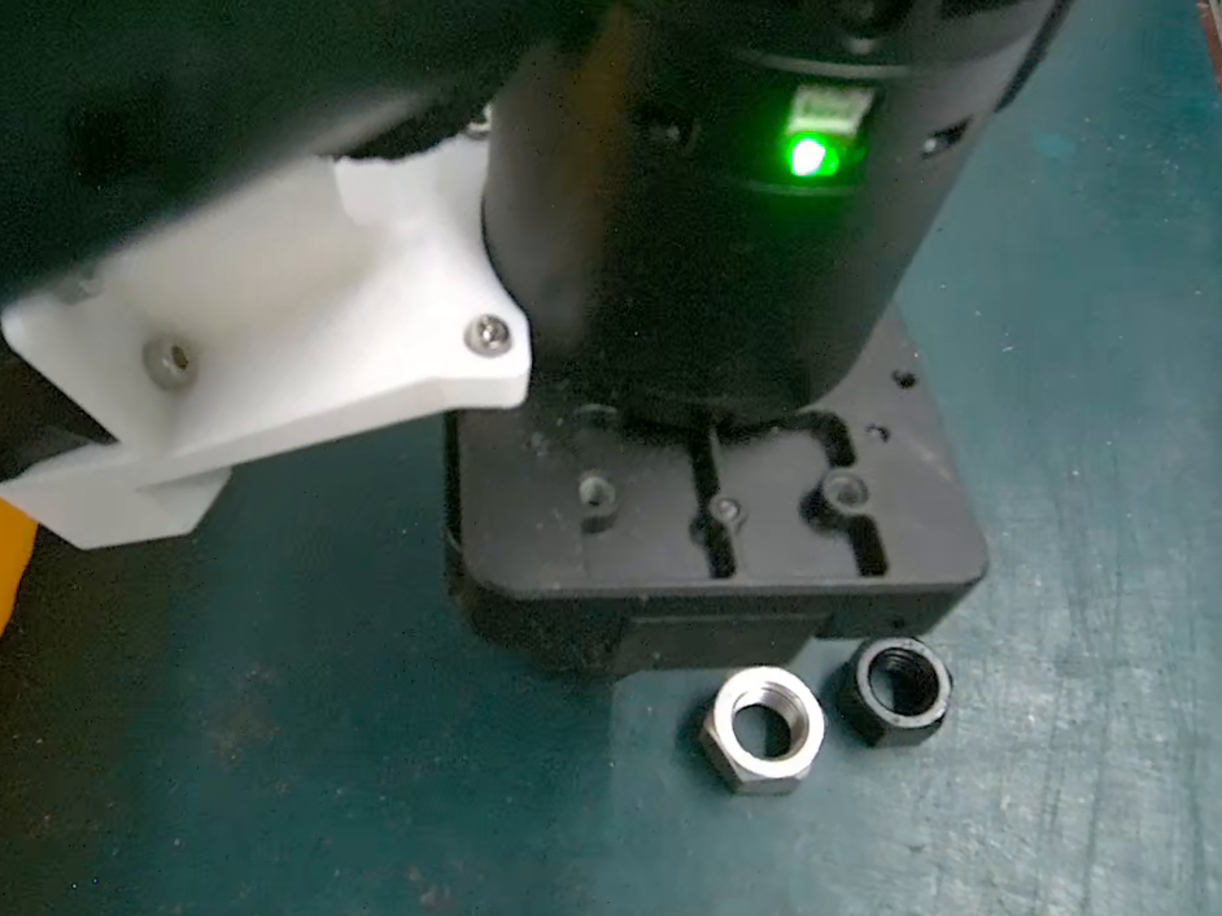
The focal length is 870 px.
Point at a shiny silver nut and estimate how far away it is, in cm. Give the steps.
Position in the image: (769, 701)
Endpoints: (734, 790), (792, 675)
Size in pixels = sqrt((792 - 734)^2 + (790 - 675)^2) = 129 px
Actual size ≈ 2.7 cm
Depth = focal length * actual size / size in pixels = 870 * 2.7 / 129 = 18.2 cm
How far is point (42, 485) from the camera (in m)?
0.111
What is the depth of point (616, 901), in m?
0.184
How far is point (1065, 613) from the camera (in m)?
0.207
